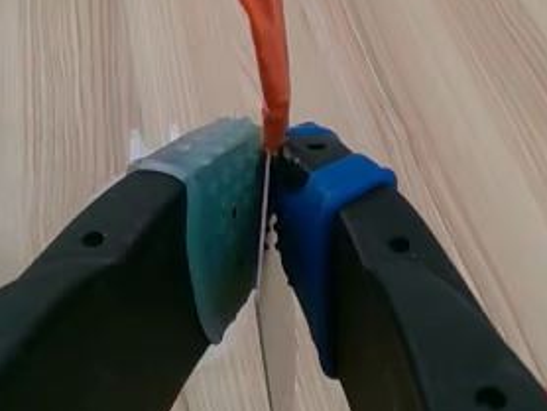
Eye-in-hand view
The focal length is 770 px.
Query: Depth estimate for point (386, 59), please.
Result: 587 millimetres
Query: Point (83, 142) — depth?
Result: 542 millimetres
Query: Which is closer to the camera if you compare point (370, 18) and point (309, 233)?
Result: point (309, 233)
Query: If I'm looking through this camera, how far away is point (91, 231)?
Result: 92 millimetres
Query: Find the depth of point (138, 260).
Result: 92 millimetres
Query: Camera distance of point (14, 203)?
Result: 513 millimetres
